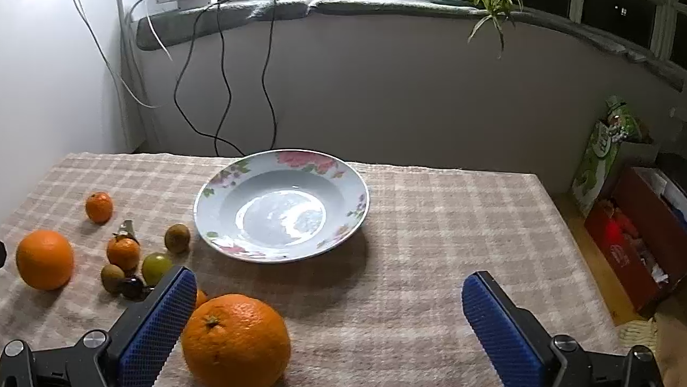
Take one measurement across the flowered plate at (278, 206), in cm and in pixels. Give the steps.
Real span ≈ 17.9 cm
Edge pixels: (193, 208), (368, 203)
Span in the image = sqrt((368 - 193)^2 + (208 - 203)^2) = 175 px
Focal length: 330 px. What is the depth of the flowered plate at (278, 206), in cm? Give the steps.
Depth = focal length * real span / span in the image = 330 * 17.9 / 175 = 33.8 cm
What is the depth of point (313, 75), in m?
0.668
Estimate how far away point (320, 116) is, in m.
0.720
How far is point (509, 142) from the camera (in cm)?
70.2
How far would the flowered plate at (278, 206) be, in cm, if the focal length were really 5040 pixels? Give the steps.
Depth = focal length * real span / span in the image = 5040 * 17.9 / 175 = 515.5 cm
